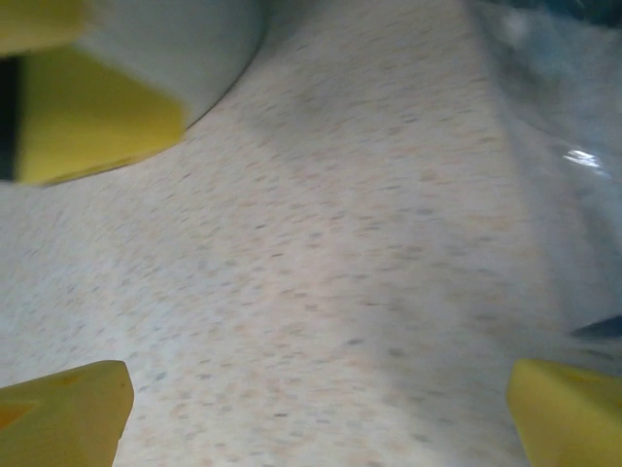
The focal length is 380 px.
[INFO] spatial distance the spot at (458, 188) to the pale curved wall at (185, 49) (mm): 211
[INFO] estimated 3D distance, the bottle at (559, 146) to the spot at (255, 148) (mm): 167
[INFO] range to the bottle at (559, 146) (mm): 154
[INFO] the pale curved wall at (185, 49) depth estimate (mm): 262
[INFO] less depth (the spot at (589, 443) vs the spot at (255, 148)): spot at (589, 443)
[INFO] estimated 3D distance, the spot at (296, 395) to the spot at (193, 256) (mm): 108
[INFO] more remote of the spot at (458, 188) and the spot at (193, 256): spot at (193, 256)
